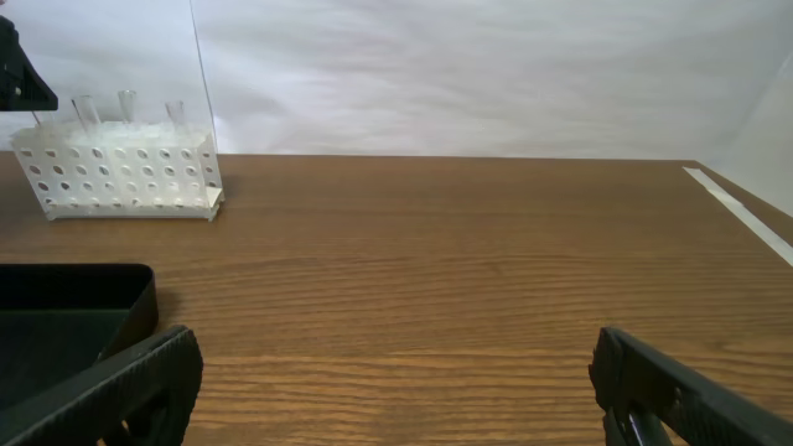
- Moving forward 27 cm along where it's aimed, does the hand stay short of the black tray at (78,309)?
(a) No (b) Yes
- a
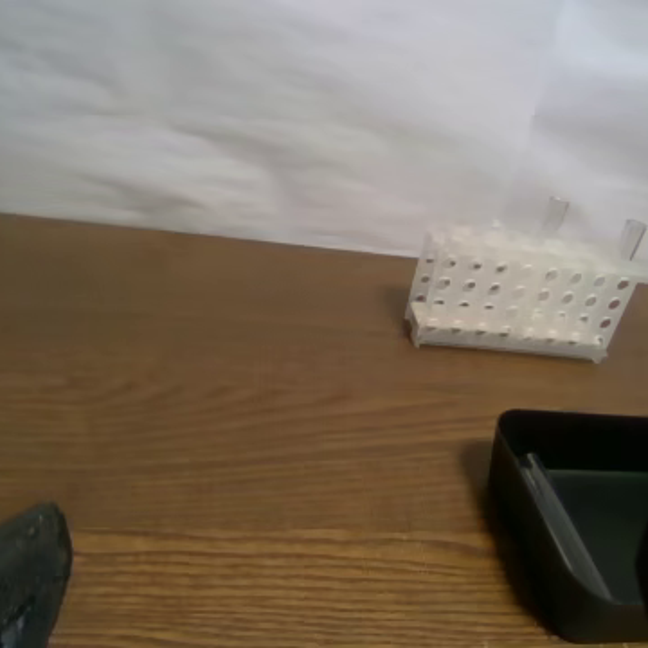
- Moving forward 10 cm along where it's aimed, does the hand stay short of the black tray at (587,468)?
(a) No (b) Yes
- b
